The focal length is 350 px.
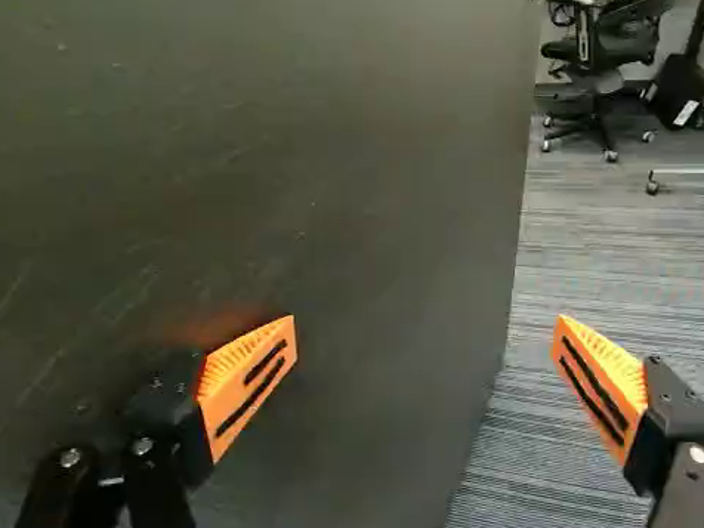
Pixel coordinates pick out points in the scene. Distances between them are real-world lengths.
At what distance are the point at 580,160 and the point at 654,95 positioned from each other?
1.014 meters

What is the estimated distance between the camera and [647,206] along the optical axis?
1.414m

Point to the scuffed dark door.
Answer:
[224,96]

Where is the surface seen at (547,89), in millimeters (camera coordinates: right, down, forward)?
(1562, -1406, 2531)

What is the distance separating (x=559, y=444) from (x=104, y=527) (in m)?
1.048

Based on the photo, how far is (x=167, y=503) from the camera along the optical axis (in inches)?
4.02

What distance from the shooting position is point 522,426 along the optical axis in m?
0.924

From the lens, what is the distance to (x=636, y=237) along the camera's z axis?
1296 mm

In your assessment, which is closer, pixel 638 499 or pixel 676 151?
pixel 638 499

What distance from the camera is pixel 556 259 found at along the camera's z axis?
4.310ft

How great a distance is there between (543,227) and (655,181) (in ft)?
2.140

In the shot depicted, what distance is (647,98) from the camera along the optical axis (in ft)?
7.009

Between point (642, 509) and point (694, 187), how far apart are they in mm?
1540

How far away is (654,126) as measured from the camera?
191.7 centimetres

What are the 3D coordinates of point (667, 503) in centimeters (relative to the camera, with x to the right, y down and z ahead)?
(8.0, 6.2, 7.9)

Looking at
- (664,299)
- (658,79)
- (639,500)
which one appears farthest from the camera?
(658,79)

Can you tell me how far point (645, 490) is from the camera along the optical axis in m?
0.101

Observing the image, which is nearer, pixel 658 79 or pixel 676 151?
pixel 676 151
